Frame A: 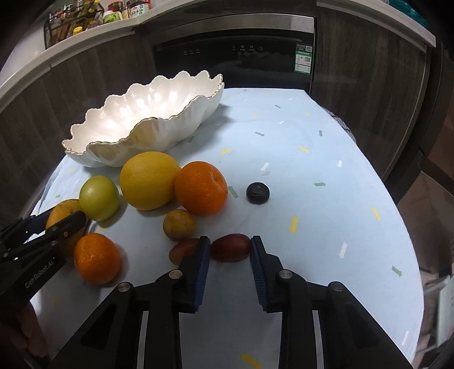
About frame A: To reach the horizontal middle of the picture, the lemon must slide right.
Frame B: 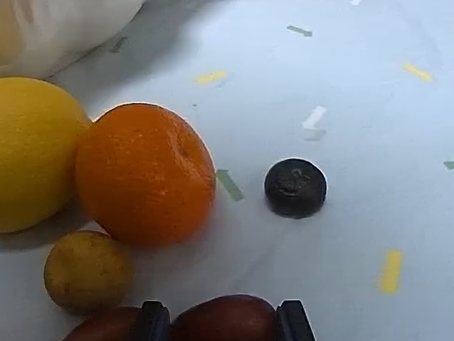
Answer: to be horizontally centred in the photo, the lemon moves right.
